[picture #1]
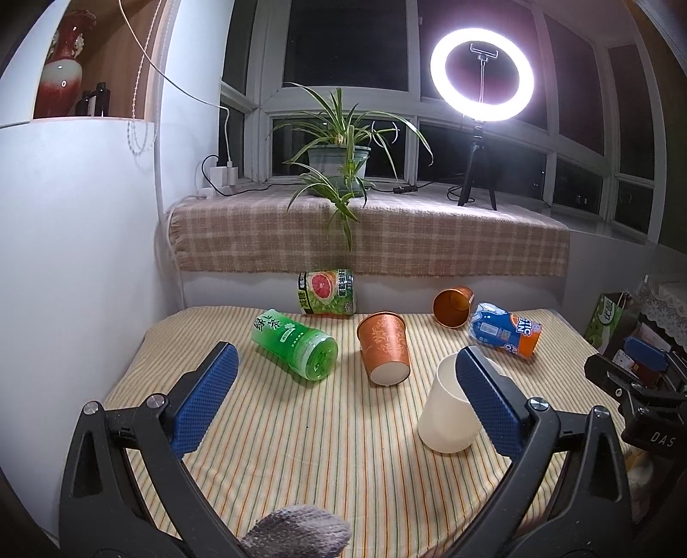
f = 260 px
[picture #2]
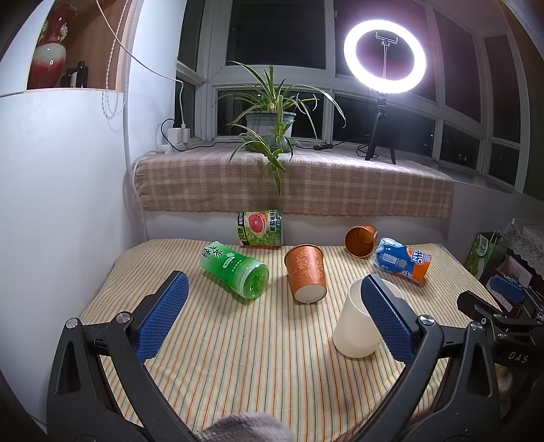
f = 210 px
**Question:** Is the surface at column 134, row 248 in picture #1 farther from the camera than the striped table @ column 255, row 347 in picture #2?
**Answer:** yes

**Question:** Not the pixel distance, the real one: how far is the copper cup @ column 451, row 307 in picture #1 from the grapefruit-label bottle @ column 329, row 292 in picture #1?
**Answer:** 22.3 centimeters

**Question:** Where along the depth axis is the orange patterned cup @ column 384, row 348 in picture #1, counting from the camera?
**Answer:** 30.9 centimeters

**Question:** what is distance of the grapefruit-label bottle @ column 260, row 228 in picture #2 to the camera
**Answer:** 43.6 centimeters

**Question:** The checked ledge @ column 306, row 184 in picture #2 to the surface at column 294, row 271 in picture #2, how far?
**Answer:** 21.9 centimeters

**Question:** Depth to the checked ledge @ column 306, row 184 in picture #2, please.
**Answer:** 46.6 centimeters

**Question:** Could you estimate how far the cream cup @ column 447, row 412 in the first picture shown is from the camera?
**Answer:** 19.9 centimeters

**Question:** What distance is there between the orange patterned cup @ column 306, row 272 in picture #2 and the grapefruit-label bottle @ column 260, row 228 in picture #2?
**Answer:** 16.1 centimeters

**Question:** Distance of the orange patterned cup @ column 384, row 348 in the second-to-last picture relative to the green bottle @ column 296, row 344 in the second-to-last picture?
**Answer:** 10.6 centimeters

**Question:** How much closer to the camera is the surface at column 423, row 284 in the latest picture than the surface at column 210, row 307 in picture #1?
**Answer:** 14.1 centimeters

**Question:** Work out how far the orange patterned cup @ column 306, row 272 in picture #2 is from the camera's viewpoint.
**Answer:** 30.8 centimeters

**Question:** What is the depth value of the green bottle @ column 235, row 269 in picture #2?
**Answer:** 30.7 centimeters

